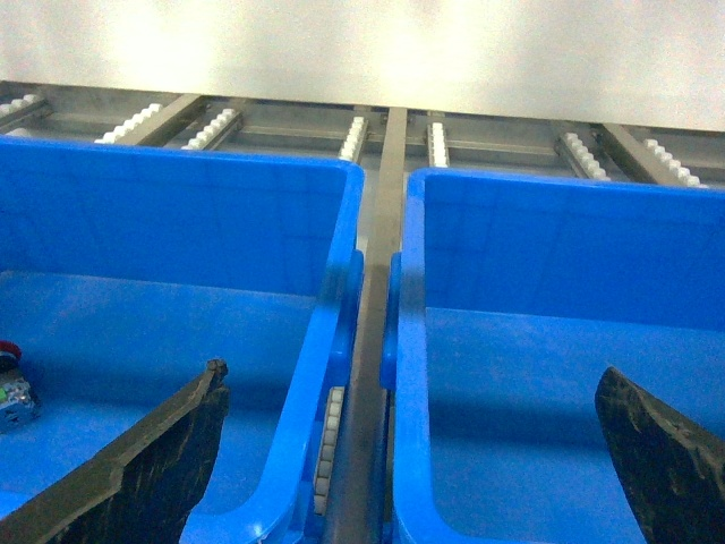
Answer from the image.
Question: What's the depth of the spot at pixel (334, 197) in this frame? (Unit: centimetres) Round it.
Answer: 42

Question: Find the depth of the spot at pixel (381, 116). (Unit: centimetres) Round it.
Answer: 98

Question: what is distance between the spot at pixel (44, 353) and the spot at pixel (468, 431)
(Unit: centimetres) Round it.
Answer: 40

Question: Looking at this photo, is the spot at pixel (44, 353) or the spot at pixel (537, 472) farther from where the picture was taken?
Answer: spot at pixel (44, 353)

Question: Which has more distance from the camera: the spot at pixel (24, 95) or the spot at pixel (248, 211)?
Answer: spot at pixel (24, 95)

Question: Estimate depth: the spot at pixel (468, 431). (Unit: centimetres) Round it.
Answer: 39

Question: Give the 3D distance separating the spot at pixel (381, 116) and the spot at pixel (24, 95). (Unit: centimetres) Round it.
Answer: 80

